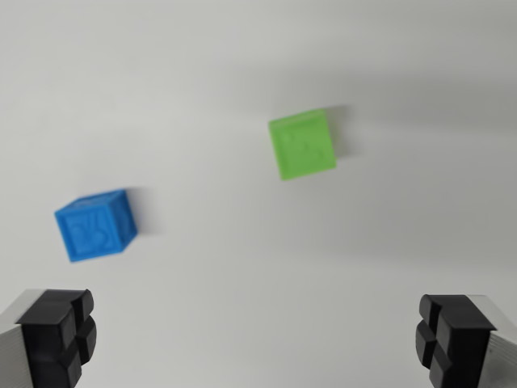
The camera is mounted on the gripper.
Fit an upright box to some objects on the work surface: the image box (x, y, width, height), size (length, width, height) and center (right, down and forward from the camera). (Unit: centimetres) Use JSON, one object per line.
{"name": "blue cube", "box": [55, 190, 82, 72], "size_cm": [5.7, 5.6, 5.2], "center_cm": [-16.2, 2.9, 42.7]}

